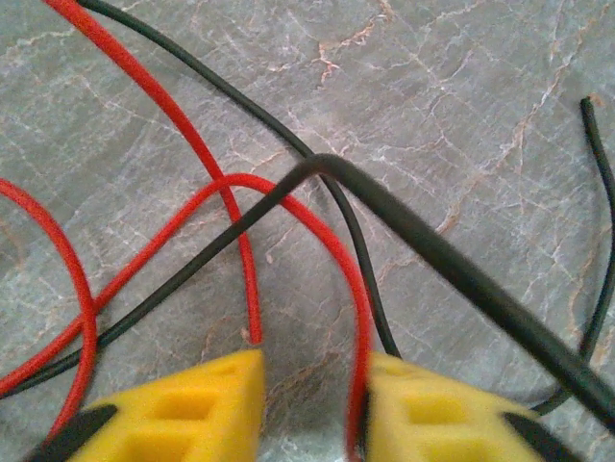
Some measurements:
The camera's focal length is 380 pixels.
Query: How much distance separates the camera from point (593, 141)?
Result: 5.4 in
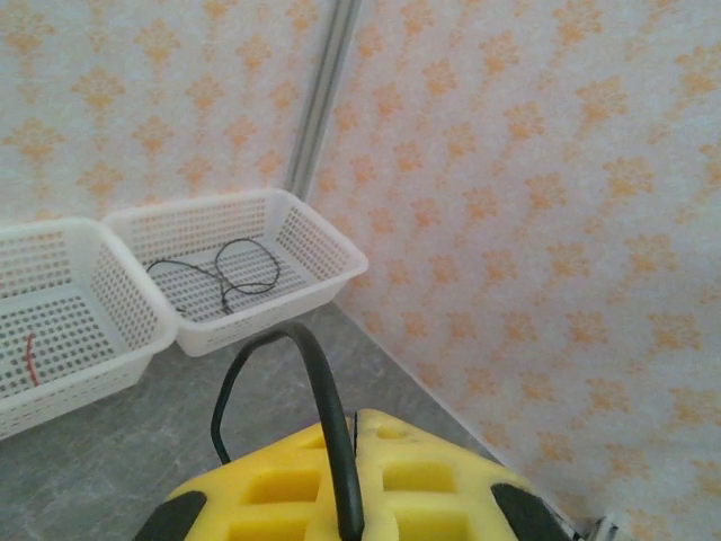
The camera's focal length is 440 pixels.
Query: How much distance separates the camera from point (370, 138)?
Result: 29.0 in
